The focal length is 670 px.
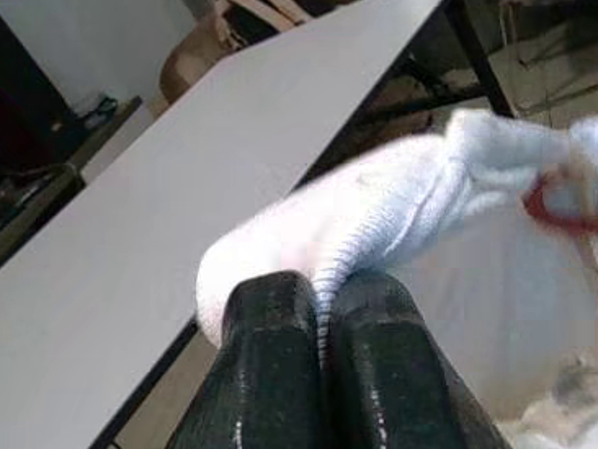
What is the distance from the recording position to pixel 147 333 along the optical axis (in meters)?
0.670

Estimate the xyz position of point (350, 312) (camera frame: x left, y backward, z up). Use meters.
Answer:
(-0.006, -0.081, -0.011)

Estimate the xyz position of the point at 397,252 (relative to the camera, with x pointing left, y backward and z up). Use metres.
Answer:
(-0.015, -0.103, -0.004)

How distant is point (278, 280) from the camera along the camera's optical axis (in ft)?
0.288

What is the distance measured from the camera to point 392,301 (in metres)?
0.082

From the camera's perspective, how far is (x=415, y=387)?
65 millimetres

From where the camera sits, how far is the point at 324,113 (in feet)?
3.026

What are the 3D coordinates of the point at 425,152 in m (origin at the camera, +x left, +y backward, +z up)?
(-0.021, -0.113, 0.012)

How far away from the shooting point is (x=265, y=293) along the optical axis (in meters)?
0.085

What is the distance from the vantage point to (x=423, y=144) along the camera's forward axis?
11.5cm

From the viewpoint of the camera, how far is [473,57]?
119.3 cm

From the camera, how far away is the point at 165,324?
0.665 m
